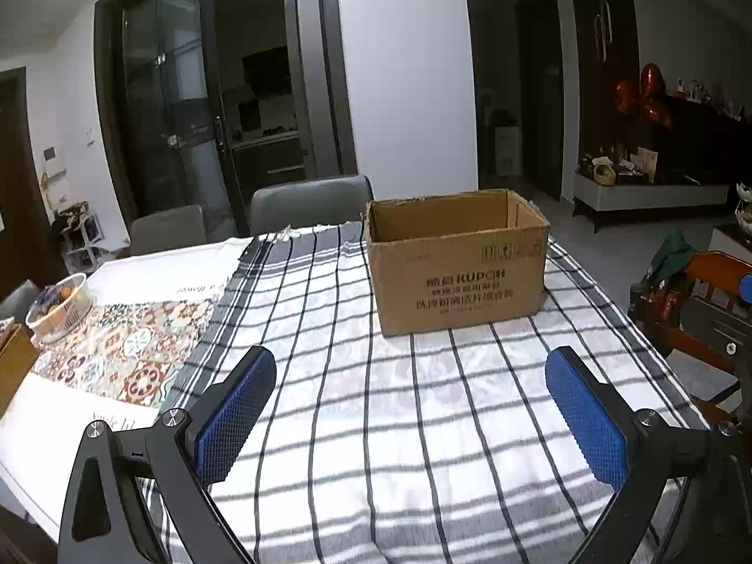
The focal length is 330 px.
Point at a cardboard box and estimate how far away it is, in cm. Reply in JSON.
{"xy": [460, 260], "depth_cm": 37.4}
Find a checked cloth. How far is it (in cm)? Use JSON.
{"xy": [415, 459], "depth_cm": 27.7}
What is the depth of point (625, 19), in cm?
172.4
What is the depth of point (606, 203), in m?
2.106
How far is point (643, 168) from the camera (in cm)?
212.0
